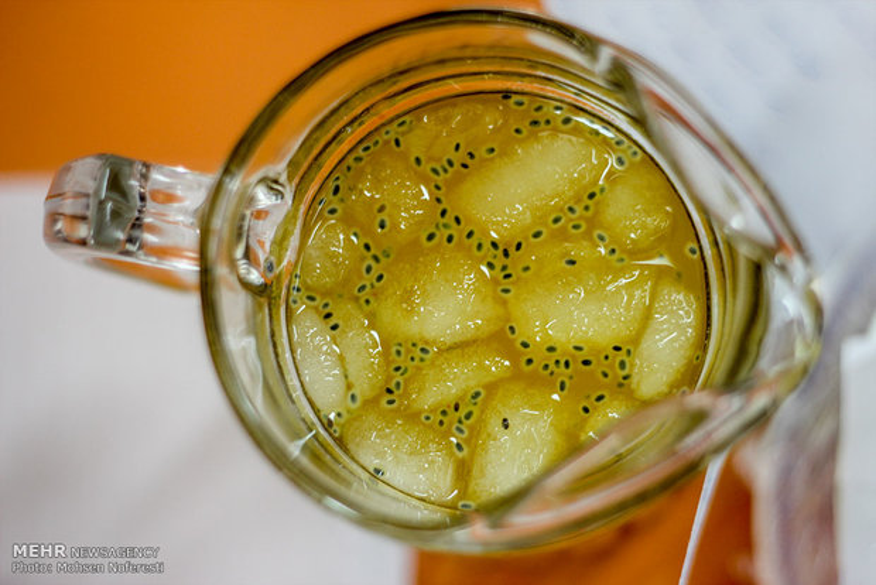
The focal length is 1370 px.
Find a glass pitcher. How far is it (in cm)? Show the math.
Pixel: (304, 157)
Opposite edges: (50, 191), (818, 327)
Apparent span = sqrt((818 - 50)^2 + (327 - 191)^2) = 780 px
Actual span: about 19.7 cm
Distance from the camera = focal length * actual span / apparent span = 1370 * 19.7 / 780 = 34.6 cm
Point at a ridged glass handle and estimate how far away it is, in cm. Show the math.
Pixel: (129, 216)
Opposite edges: (48, 194), (198, 236)
Apparent span = sqrt((198 - 48)^2 + (236 - 194)^2) = 156 px
Actual span: about 3.9 cm
Distance from the camera = focal length * actual span / apparent span = 1370 * 3.9 / 156 = 34.2 cm
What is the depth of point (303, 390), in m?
0.36
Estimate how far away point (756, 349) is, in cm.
33.9
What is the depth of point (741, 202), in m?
0.35
